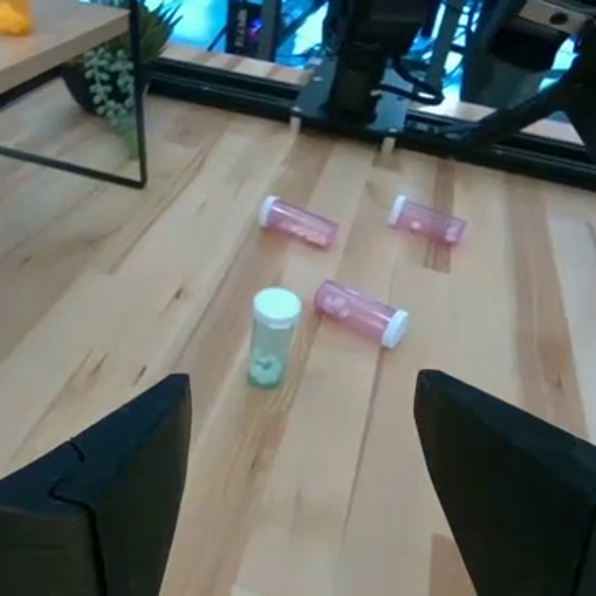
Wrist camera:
- What's the remaining forward stroke to the upright pale green bottle at [273, 336]?
[A] 17.8 cm [B] 8.4 cm
- A
- is it lined up with the upright pale green bottle at [273, 336] within 3 cm or not
[A] No [B] Yes
- A
